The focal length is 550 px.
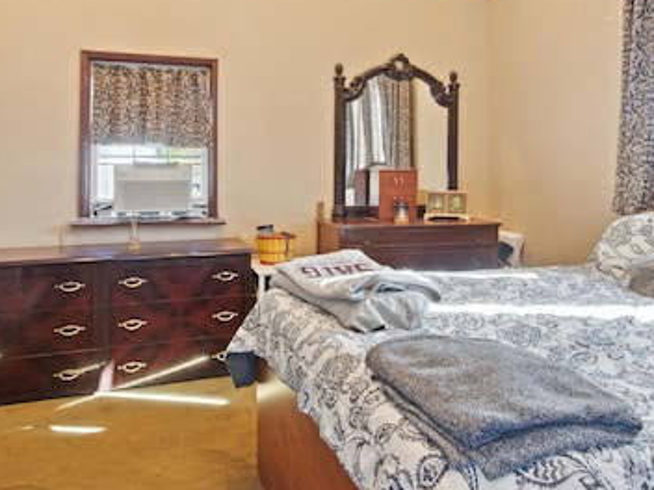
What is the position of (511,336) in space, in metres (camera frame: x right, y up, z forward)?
(0.50, -0.24, 1.51)

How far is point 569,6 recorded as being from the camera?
3.25 metres

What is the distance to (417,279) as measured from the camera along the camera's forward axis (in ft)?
5.92

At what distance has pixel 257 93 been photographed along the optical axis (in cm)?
362

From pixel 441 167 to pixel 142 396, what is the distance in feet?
8.04

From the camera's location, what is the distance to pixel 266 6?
357 centimetres

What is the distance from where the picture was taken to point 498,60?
397 cm

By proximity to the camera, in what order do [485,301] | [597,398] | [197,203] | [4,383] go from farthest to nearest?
1. [197,203]
2. [4,383]
3. [485,301]
4. [597,398]

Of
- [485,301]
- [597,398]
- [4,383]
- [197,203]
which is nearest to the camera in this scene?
[597,398]

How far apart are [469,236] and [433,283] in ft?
5.65

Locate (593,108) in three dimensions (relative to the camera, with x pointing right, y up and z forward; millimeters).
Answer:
(1573, 807, 3133)

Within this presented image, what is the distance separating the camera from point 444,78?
3.97 meters

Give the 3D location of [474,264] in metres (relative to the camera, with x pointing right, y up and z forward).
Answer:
(0.98, -0.12, 3.65)

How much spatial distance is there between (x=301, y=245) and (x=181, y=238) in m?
0.80

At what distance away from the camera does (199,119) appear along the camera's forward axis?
11.5 feet

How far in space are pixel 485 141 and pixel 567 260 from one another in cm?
116

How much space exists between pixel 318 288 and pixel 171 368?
1.79 m

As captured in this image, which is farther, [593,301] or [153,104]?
[153,104]

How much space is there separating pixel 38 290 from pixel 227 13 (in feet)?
6.57

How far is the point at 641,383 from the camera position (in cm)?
117

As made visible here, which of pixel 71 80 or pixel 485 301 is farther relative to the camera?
pixel 71 80

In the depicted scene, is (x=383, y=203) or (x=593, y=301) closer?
(x=593, y=301)

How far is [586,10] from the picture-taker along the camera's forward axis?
10.3 ft
